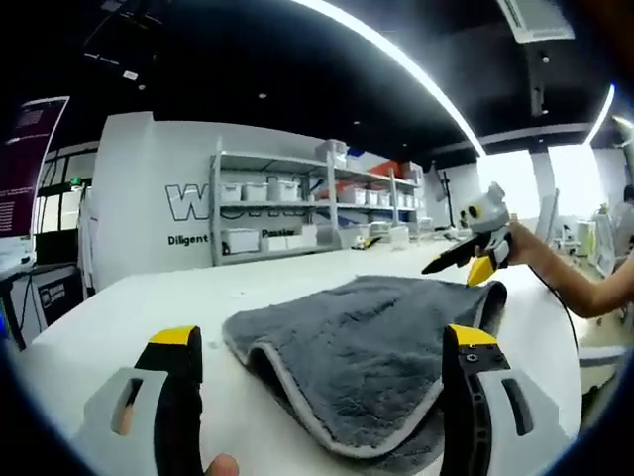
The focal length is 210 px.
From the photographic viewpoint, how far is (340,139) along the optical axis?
362.9 centimetres

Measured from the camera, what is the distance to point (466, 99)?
2251 millimetres

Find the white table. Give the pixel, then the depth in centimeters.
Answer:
(149, 307), 32.1 centimeters

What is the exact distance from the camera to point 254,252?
7.677ft

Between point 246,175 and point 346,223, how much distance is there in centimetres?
195.0

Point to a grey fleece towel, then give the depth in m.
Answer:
(367,337), 0.193 m

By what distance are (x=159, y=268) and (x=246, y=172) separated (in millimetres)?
1739

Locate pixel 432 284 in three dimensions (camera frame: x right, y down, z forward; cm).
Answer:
(19.4, 8.2, 32.1)

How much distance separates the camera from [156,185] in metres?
1.951

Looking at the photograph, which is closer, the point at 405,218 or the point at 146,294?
the point at 146,294

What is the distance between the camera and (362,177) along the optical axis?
3469mm

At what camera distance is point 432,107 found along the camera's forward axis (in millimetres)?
2599

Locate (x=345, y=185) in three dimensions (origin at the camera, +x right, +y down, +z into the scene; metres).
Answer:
(0.453, -0.939, 3.797)

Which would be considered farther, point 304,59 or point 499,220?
point 304,59

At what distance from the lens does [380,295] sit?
32.2cm

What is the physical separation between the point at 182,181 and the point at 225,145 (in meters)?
0.799

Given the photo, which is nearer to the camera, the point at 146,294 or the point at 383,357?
the point at 383,357

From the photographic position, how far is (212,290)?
501mm

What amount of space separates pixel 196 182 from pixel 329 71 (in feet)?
6.974
